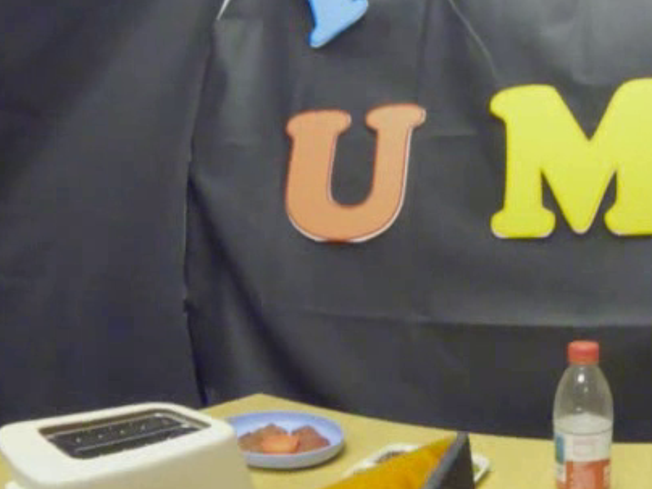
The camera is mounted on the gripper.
range the red cap at (585, 354) to the spot at pixel (254, 141) (inches): 36.5
the spot at pixel (573, 21) distance from lens (inches): 32.9
real distance the spot at pixel (278, 189) to the spot at pixel (565, 284) (inches): 25.7
lens-to-red cap at (585, 354) distance (inches): 18.1
closer one (the spot at pixel (564, 321), the spot at pixel (425, 170)): spot at pixel (564, 321)
distant one of the spot at pixel (278, 189), the spot at pixel (565, 284): spot at pixel (278, 189)
direct distance the spot at pixel (539, 31)–the spot at pixel (573, 21) (inches): 2.8
